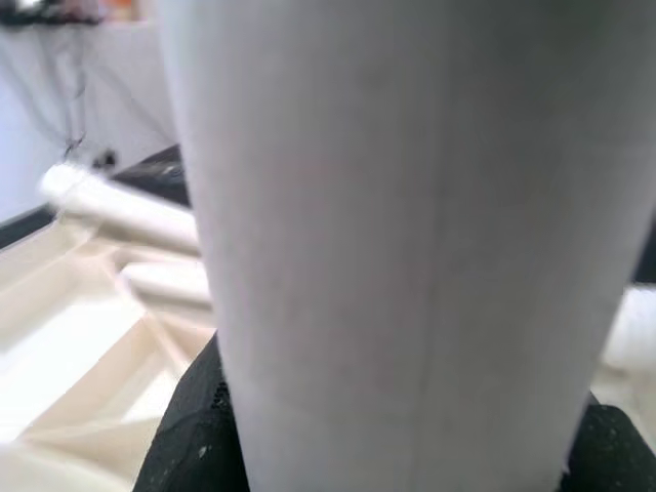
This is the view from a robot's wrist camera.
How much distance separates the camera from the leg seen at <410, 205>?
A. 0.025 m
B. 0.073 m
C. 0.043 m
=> C
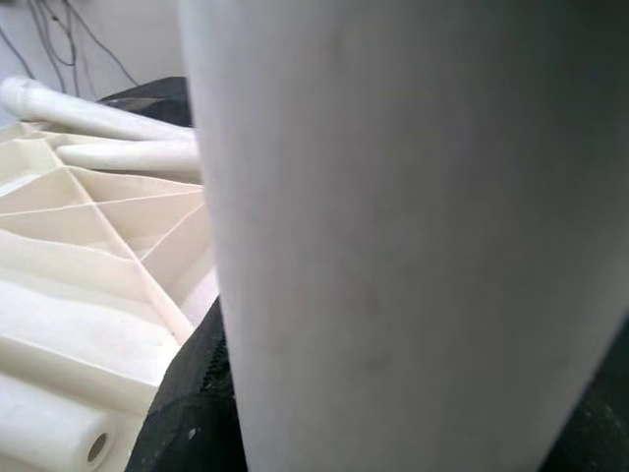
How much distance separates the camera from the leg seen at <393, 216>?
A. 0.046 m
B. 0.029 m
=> A
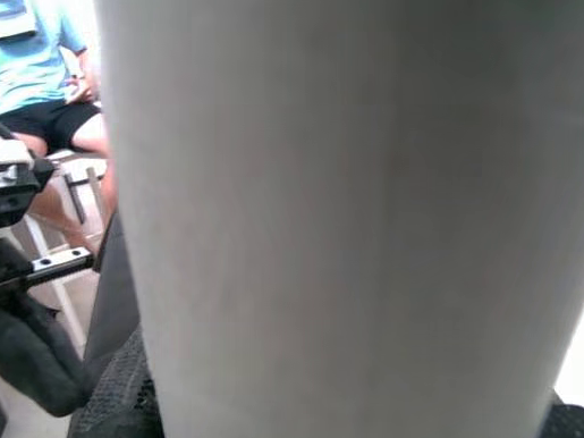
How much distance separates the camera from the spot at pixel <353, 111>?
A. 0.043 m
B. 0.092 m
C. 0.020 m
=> A
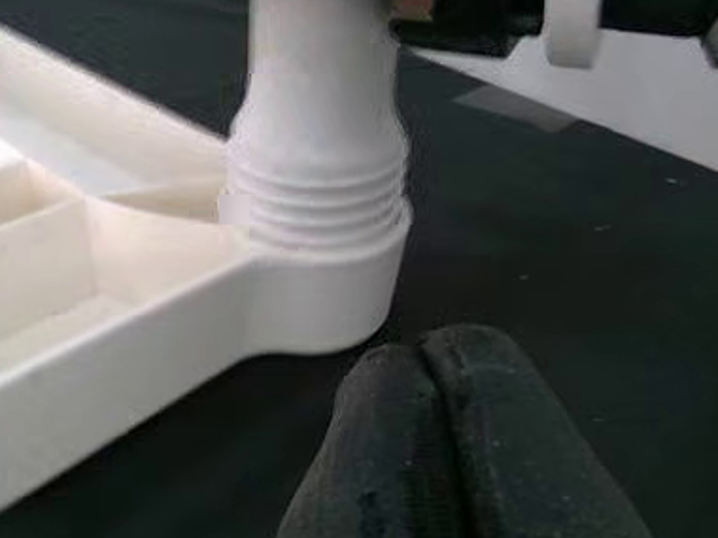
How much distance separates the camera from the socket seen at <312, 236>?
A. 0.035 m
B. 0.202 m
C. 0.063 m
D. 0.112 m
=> B
